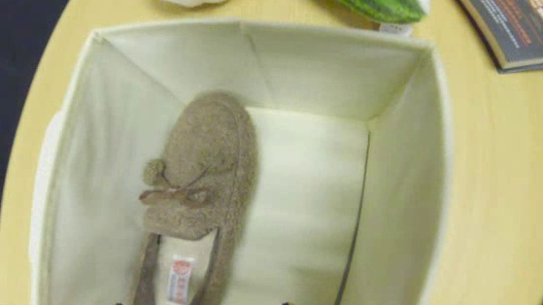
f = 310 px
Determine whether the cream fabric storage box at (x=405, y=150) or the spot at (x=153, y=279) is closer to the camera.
cream fabric storage box at (x=405, y=150)
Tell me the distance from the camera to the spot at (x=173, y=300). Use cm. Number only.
24.5
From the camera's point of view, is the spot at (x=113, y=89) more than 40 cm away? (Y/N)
N
